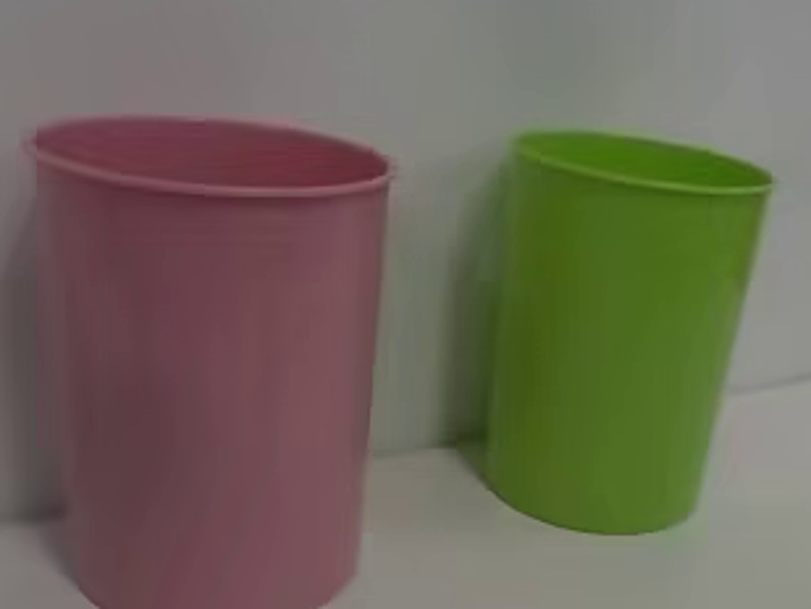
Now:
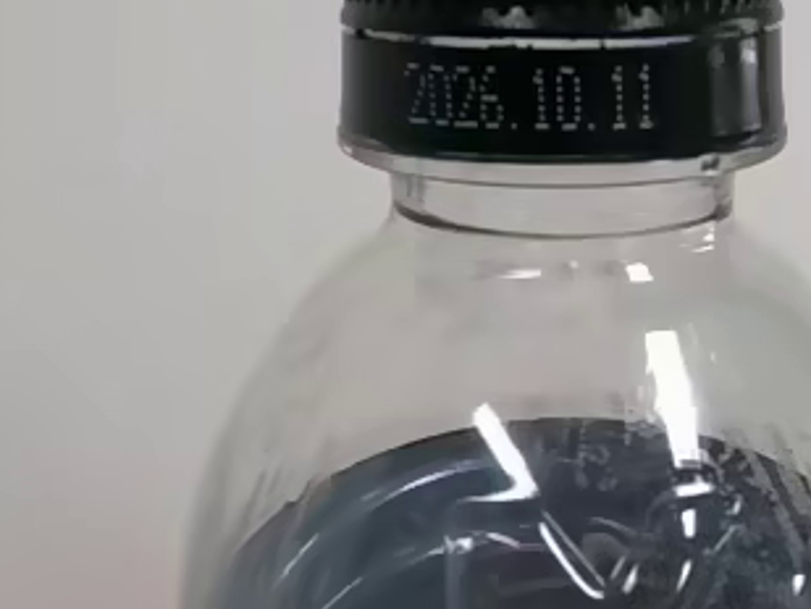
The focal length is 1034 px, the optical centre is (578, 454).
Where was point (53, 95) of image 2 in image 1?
out of view
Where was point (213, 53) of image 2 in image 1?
out of view
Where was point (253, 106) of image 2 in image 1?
out of view
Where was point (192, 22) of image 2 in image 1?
out of view
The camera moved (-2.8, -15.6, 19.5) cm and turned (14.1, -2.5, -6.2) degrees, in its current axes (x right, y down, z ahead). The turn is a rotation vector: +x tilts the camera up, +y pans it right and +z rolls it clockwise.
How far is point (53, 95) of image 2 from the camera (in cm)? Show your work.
Match in image 1: out of view, so can't triangulate
Depth ≈ 29.5 cm
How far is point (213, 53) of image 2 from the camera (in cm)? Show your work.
Match in image 1: out of view, so can't triangulate
Depth ≈ 31.1 cm
